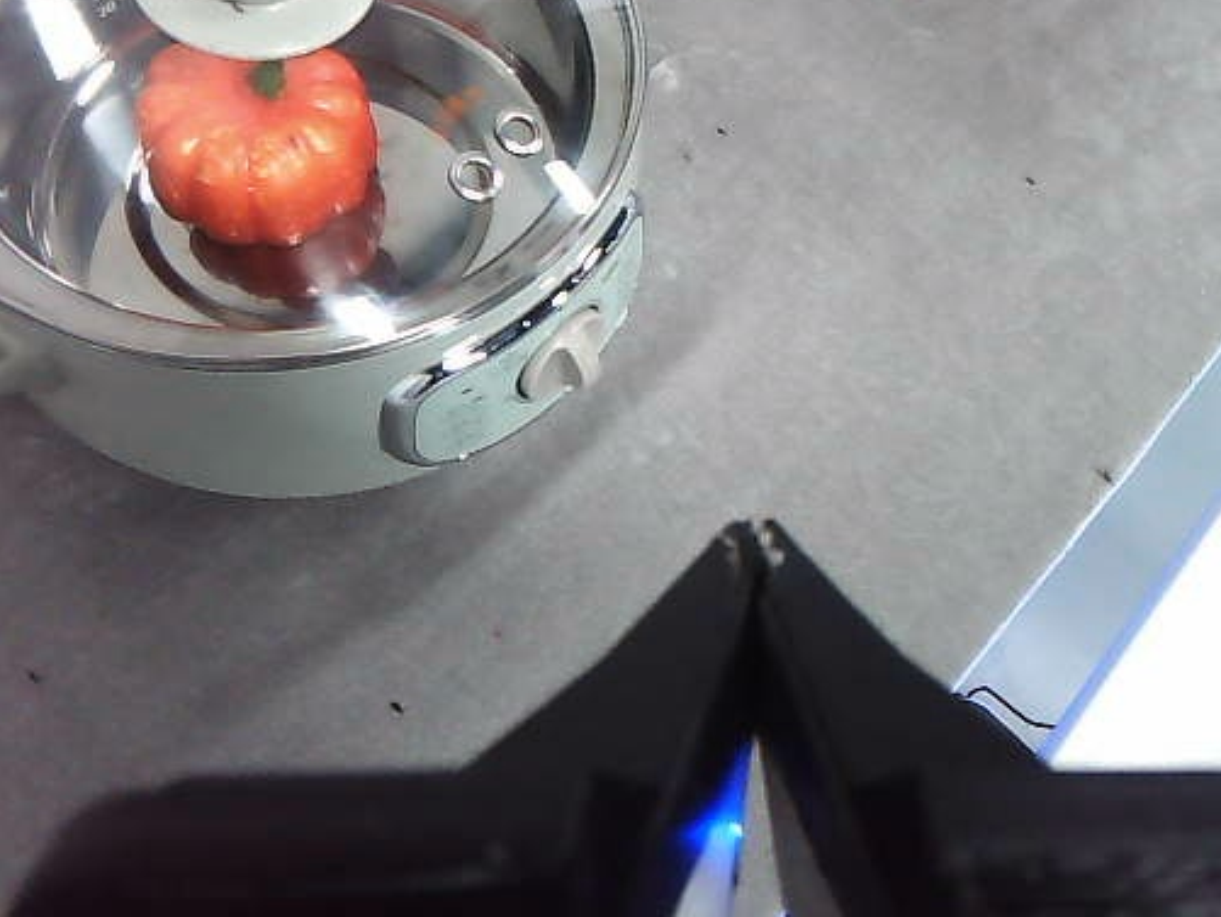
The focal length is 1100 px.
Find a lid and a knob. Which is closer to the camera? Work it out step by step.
Lid: at (494, 42), depth ~ 46.2 cm
Knob: at (565, 363), depth ~ 39.2 cm
Comparison: 39.2 < 46.2
Closer to the camera: knob
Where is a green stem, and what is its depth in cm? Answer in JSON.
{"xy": [266, 79], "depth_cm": 39.7}
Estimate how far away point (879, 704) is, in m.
0.087
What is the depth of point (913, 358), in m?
0.516
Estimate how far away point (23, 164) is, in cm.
37.1
